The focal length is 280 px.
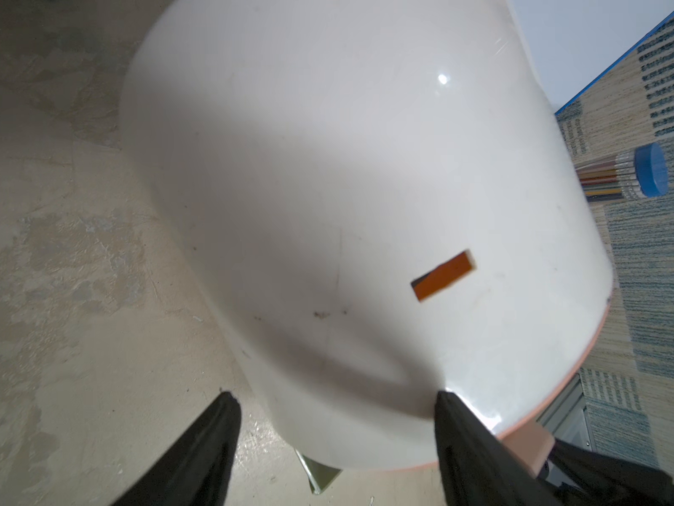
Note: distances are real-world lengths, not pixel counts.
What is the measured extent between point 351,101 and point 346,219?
3.1cm

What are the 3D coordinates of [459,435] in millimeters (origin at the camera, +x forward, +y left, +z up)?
(79, -34, -47)

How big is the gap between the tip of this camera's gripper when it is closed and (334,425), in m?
0.014

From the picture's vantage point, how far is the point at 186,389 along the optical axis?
0.852ft

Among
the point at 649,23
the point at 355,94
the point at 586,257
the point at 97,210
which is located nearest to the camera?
the point at 355,94

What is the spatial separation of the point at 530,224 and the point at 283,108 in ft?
0.281

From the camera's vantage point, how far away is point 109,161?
0.245 meters

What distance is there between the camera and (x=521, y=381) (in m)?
0.095

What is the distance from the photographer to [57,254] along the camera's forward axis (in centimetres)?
22.4

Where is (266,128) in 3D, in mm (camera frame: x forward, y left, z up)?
(80, 20, 33)

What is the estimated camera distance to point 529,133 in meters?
0.092

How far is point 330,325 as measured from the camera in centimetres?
9.1

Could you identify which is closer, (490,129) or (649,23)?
(490,129)

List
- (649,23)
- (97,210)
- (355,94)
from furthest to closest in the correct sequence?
(649,23) → (97,210) → (355,94)

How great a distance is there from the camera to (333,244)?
0.085 m

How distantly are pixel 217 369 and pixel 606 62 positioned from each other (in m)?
0.644

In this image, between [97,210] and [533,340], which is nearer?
[533,340]

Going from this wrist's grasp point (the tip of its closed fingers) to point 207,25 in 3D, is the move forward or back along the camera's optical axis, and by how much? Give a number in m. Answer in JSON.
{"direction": "back", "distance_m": 0.018}

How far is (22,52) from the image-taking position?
223mm

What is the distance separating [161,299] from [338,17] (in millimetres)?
258

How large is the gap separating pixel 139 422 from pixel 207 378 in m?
0.056

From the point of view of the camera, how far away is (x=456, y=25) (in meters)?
0.079

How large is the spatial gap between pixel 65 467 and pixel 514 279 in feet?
1.059

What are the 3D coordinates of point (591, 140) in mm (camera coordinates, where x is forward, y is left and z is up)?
(535, -495, 205)

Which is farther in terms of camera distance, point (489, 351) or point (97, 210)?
point (97, 210)

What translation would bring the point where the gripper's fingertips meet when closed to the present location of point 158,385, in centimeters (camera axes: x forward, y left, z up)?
(15.3, 15.6, -5.9)

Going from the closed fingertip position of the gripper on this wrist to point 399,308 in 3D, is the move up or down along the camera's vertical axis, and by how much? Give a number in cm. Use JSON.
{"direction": "up", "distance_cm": 3.2}
